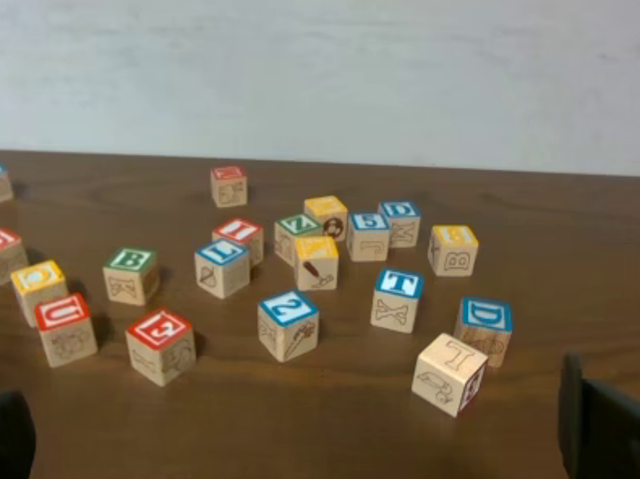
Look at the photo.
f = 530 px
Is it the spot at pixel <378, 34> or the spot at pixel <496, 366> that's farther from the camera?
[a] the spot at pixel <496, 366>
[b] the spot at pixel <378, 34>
[b] the spot at pixel <378, 34>
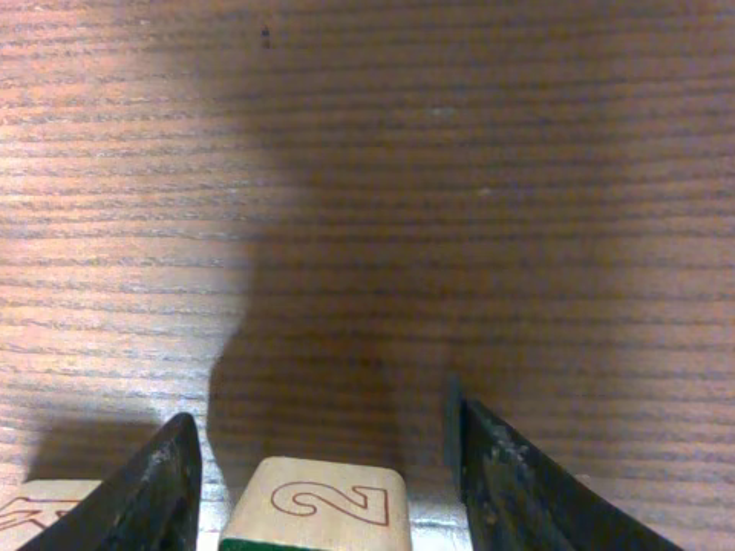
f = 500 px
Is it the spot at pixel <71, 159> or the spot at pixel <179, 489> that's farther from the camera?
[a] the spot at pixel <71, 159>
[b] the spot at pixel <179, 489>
[a] the spot at pixel <71, 159>
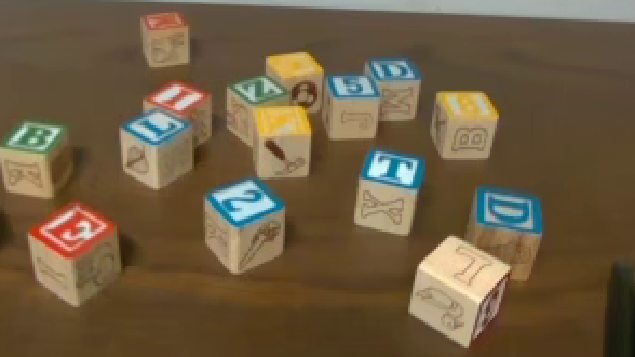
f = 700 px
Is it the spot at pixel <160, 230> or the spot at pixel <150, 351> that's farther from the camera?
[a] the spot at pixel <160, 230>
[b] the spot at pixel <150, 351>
[a] the spot at pixel <160, 230>
